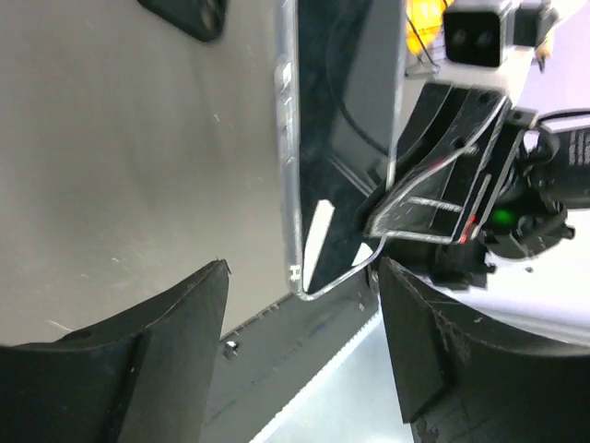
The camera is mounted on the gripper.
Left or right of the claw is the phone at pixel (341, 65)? Right.
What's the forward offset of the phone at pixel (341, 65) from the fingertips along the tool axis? Approx. 0.069 m.
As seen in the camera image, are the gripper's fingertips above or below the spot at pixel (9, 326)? Above.
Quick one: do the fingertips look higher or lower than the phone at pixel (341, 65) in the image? Lower.
